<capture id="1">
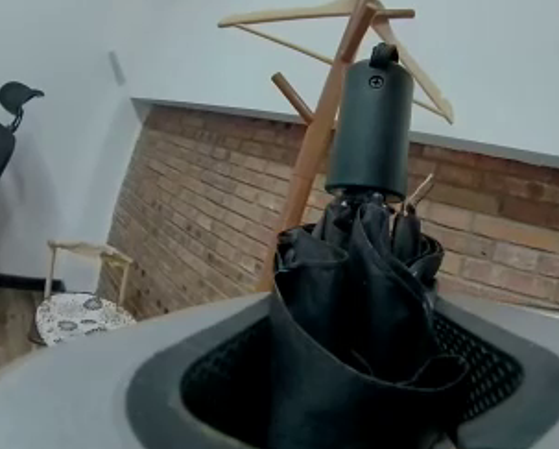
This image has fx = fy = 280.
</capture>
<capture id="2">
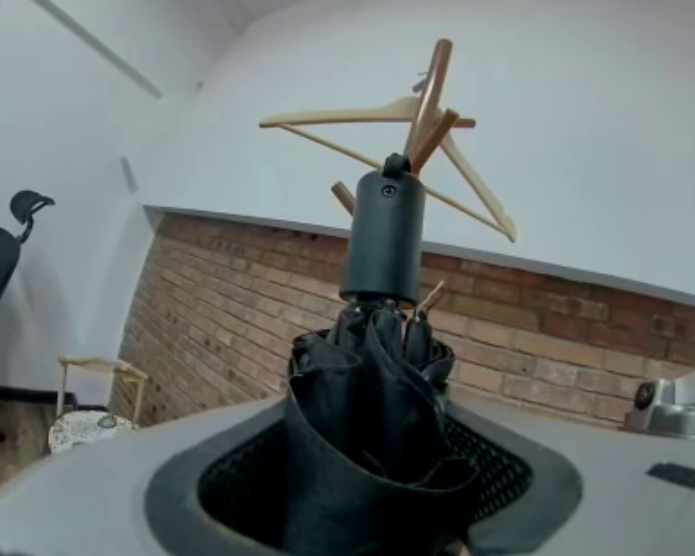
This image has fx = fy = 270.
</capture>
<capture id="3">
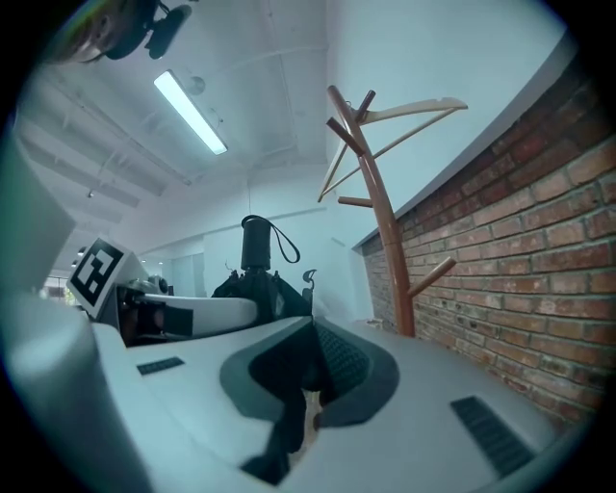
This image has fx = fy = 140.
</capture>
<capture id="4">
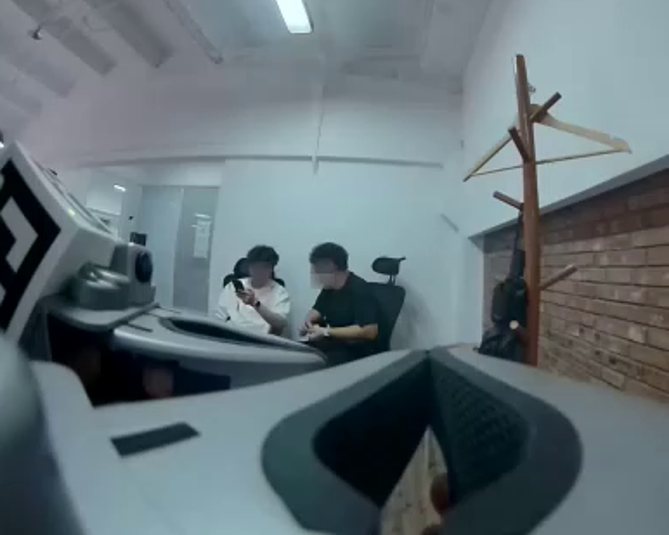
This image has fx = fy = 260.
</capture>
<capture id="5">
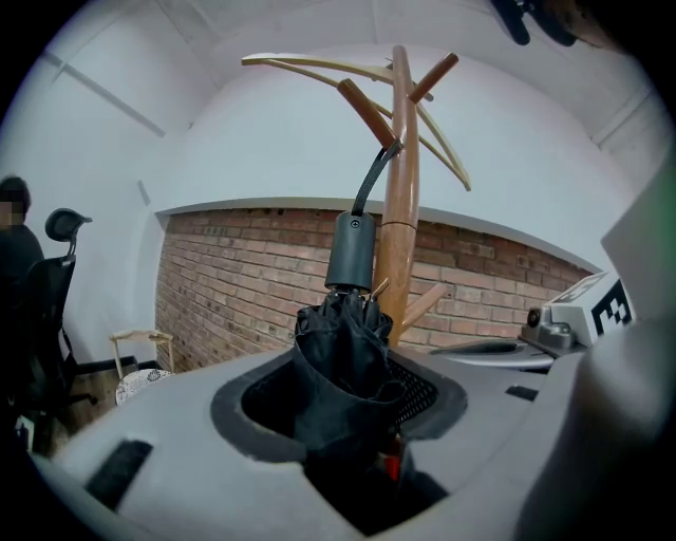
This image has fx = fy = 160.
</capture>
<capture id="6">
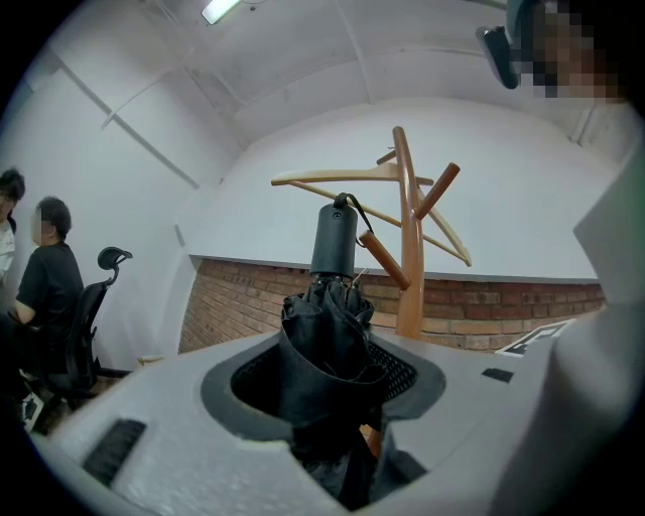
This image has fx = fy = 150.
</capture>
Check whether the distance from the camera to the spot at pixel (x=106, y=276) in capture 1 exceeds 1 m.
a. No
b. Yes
b.
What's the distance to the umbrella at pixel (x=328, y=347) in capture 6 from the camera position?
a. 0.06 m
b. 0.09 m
b.
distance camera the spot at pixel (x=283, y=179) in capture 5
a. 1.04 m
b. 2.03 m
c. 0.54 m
c.
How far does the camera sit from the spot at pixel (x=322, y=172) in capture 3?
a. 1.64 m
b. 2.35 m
b.
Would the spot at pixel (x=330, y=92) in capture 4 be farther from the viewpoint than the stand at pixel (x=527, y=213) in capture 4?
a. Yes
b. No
a.
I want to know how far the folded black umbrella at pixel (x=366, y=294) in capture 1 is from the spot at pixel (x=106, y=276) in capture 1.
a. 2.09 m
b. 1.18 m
a.
